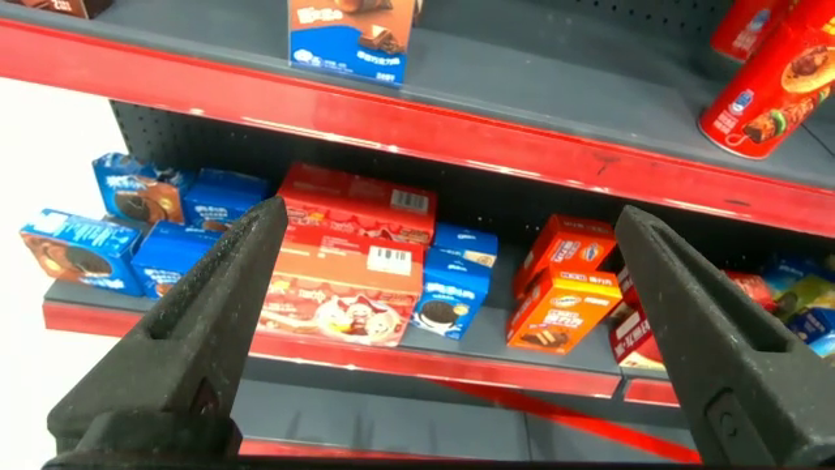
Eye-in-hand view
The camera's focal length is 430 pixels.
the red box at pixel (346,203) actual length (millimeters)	232
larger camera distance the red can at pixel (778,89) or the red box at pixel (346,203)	red box
